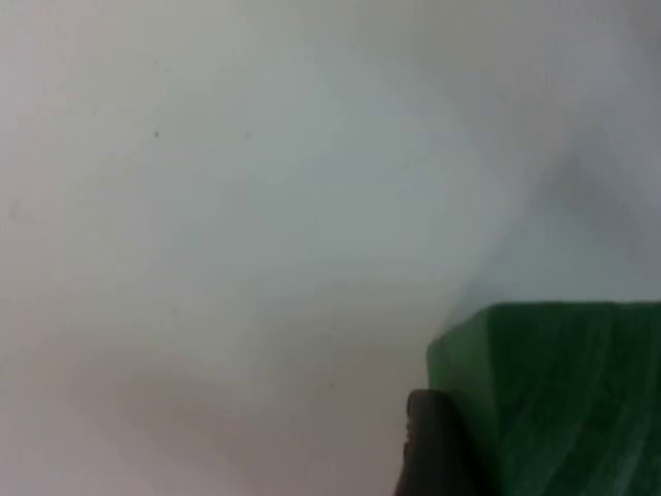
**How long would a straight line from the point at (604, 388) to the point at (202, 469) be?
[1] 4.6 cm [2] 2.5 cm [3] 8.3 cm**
[3]

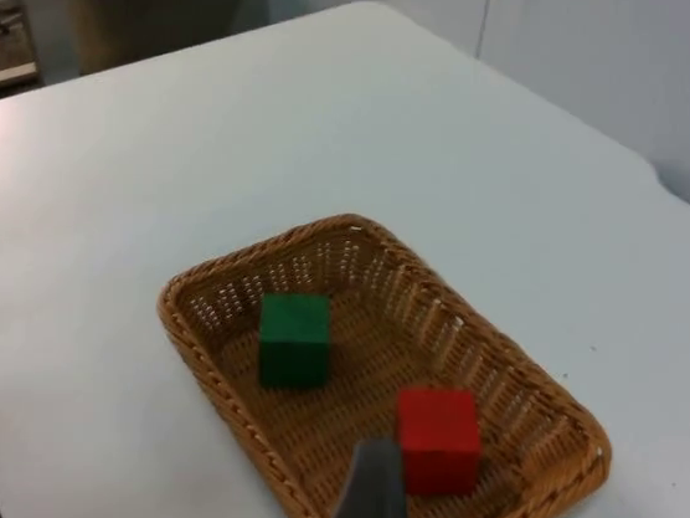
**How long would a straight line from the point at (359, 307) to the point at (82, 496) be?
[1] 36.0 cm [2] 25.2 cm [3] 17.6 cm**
[2]

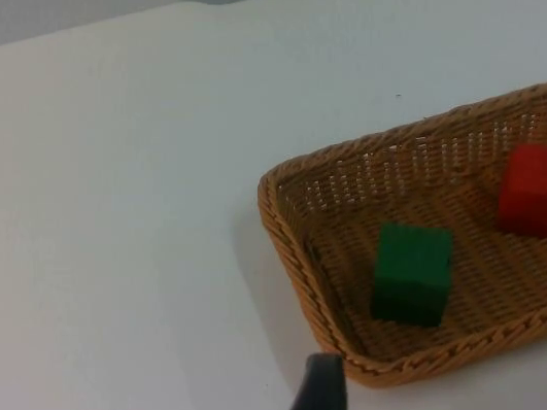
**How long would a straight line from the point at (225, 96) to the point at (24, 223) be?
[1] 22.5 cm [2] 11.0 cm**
[1]

